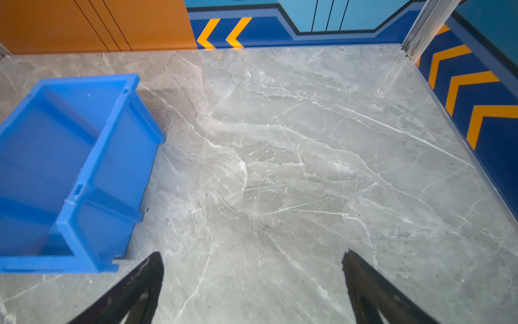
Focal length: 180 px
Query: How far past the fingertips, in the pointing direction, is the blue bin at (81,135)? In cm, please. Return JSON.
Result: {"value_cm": 24.8}
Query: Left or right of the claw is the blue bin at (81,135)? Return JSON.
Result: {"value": "left"}
